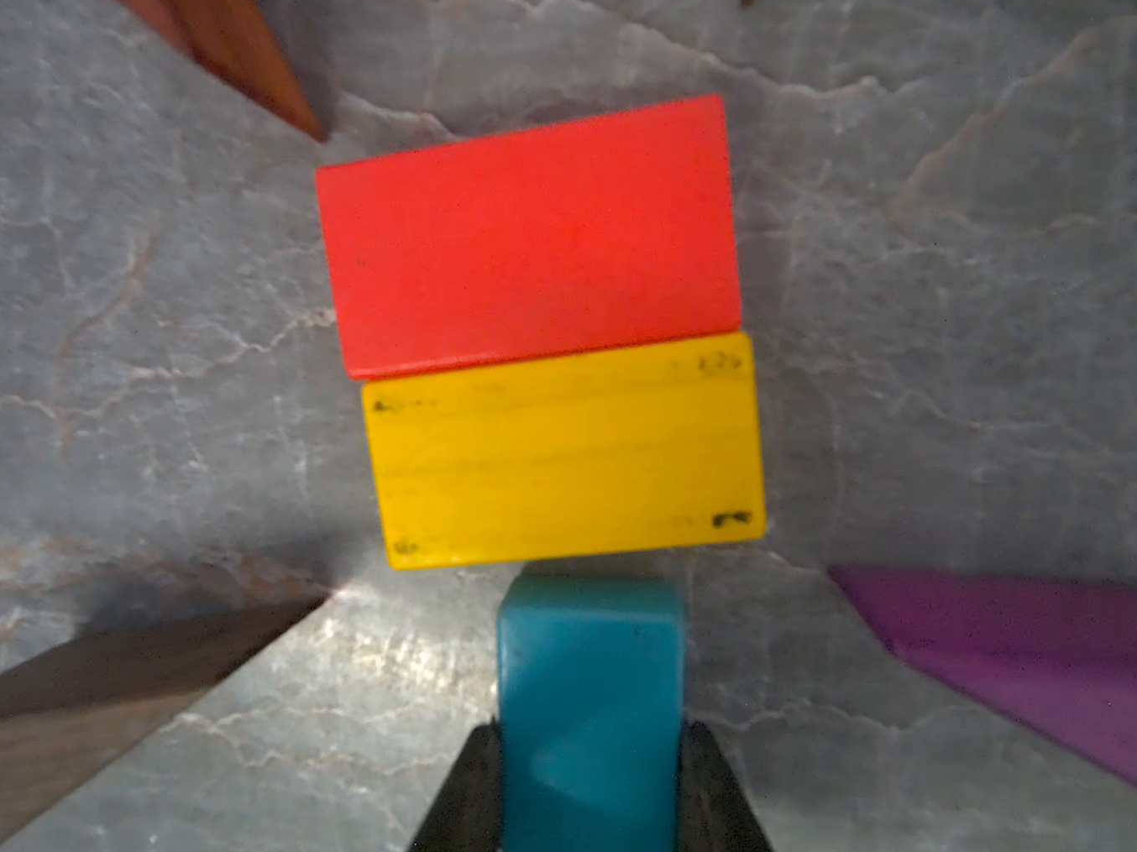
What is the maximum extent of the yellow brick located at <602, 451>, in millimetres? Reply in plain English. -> The maximum extent of the yellow brick located at <602, 451> is roughly 57 mm.
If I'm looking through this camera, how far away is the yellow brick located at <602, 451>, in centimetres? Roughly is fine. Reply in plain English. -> Relative to the camera, the yellow brick located at <602, 451> sits at a depth of 8 cm.
